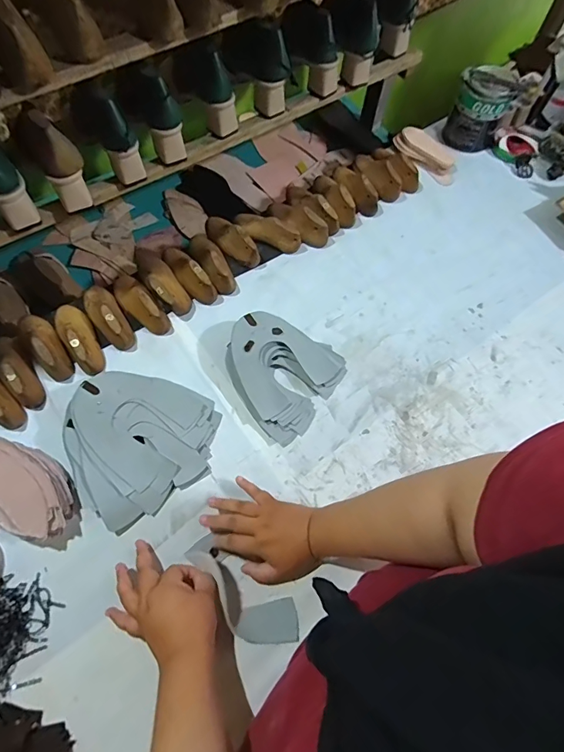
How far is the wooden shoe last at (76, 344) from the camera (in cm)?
68.2
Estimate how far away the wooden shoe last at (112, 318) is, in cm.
70.3
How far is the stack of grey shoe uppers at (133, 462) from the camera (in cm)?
62.3
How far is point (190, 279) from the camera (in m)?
0.722
